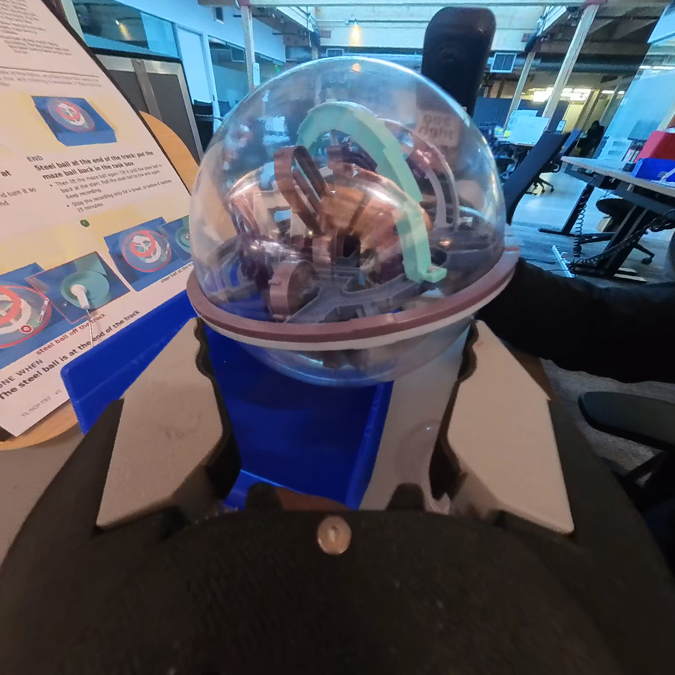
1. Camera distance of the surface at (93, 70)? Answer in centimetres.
29.8 cm.
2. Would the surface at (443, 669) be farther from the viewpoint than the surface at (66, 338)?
No.
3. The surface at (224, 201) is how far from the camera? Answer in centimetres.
10.8 cm.
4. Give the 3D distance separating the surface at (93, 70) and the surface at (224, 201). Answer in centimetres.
36.6 cm.
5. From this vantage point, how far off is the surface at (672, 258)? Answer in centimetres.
234.0 cm.
